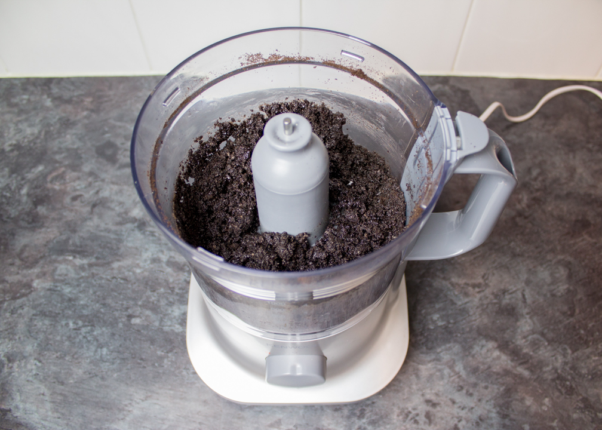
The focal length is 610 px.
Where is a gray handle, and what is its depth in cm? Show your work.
Position in the image: (476, 208)
Edges: (433, 259), (509, 151)
Size in pixels = √((509 − 433)² + (259 − 151)²) = 132 px
True size ≈ 9.3 cm
Distance = focal length × true size ÷ size in pixels = 610 × 9.3 ÷ 132 = 43.0 cm
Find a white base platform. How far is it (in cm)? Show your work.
Position in the image: (323, 393)
Edges: (192, 361), (404, 359)
Size in pixels = √((404 − 192)² + (361 − 359)²) = 212 px
True size ≈ 17.7 cm
Distance = focal length × true size ÷ size in pixels = 610 × 17.7 ÷ 212 = 50.9 cm
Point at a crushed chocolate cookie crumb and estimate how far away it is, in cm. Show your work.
Position in the image: (235, 203)
Edges: (175, 190), (404, 203)
Size in pixels = √((404 − 175)² + (203 − 190)²) = 229 px
True size ≈ 16.8 cm
Distance = focal length × true size ÷ size in pixels = 610 × 16.8 ÷ 229 = 44.8 cm
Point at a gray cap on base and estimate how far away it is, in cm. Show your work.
Position in the image: (291, 177)
Edges: (283, 113), (297, 233)
Size in pixels = √((297 − 283)² + (233 − 113)²) = 121 px
True size ≈ 7.6 cm
Distance = focal length × true size ÷ size in pixels = 610 × 7.6 ÷ 121 = 38.3 cm
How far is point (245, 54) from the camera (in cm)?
46.5
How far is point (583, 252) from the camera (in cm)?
60.5
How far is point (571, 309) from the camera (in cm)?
57.5
